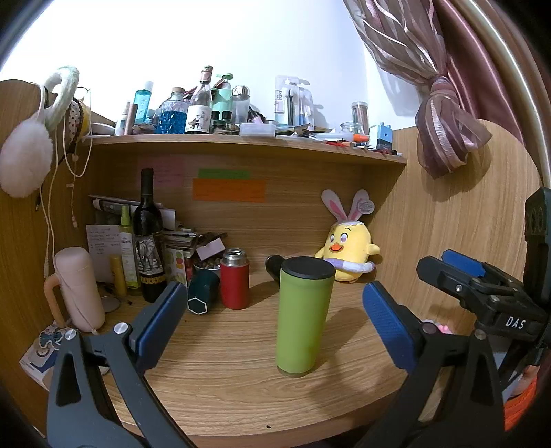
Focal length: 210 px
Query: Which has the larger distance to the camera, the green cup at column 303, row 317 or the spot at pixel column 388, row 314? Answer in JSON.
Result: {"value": "green cup at column 303, row 317"}
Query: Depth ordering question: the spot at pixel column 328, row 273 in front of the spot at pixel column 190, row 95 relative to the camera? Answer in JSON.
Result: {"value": true}
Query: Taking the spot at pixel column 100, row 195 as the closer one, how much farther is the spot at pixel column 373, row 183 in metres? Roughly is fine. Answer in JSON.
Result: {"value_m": 0.19}
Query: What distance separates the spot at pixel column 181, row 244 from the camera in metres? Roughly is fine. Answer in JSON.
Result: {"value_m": 0.48}
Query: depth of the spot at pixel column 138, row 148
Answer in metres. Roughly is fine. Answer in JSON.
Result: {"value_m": 0.39}
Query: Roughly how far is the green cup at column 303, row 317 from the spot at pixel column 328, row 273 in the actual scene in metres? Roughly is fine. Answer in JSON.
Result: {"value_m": 0.06}
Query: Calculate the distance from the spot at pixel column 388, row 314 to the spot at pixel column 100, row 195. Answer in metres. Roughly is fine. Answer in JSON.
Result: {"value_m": 0.63}
